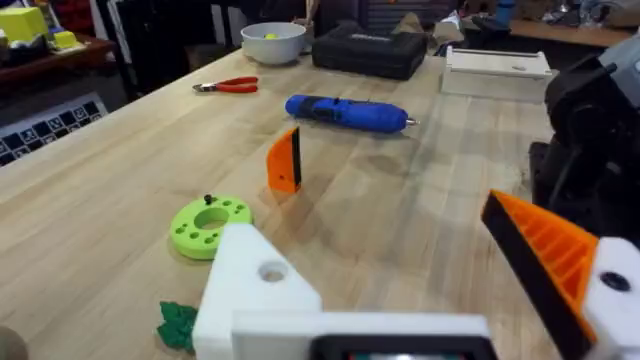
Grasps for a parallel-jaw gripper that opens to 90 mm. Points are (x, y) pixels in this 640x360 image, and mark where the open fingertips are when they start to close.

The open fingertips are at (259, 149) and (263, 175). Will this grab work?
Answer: No

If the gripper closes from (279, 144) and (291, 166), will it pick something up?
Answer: Yes

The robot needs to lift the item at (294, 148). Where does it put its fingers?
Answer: [[255, 150], [310, 158]]

